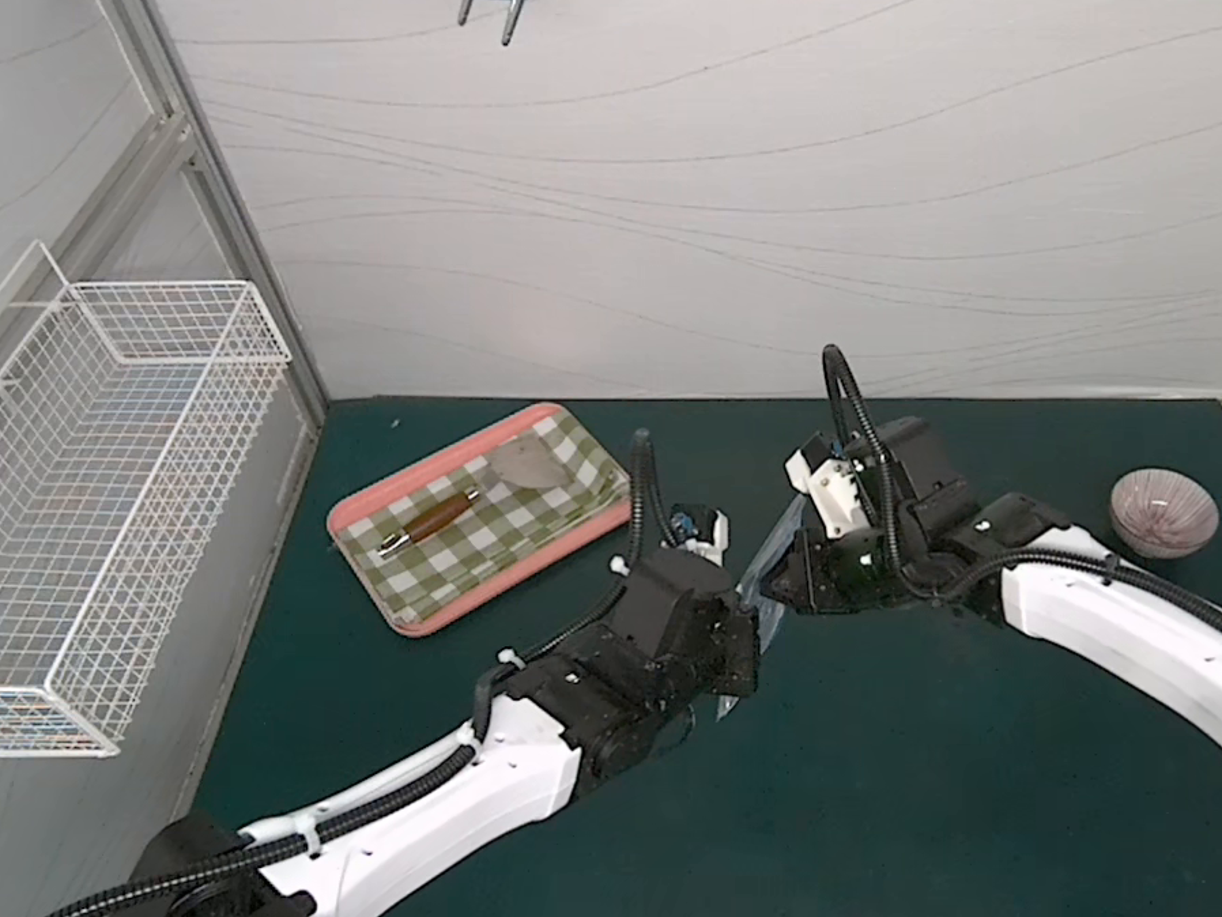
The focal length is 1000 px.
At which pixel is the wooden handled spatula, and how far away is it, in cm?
(524, 459), 115.7 cm
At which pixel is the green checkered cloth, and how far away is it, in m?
(504, 504), 1.132 m
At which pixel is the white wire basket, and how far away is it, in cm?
(95, 437), 77.0 cm
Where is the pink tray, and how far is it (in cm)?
(430, 542), 109.3 cm
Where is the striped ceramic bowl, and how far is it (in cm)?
(1161, 513), 111.6 cm
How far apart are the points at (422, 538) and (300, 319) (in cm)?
30.7
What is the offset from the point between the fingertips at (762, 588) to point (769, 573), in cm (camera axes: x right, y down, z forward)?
0.6, -1.5, -2.2
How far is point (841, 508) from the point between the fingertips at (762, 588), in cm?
10.7
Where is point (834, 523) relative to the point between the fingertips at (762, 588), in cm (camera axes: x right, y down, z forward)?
5.7, -5.8, -7.4
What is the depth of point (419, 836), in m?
0.492
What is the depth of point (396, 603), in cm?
104.1
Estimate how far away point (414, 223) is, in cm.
105.5
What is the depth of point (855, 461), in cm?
70.3
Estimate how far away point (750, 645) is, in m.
0.749
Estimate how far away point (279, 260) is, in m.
1.091
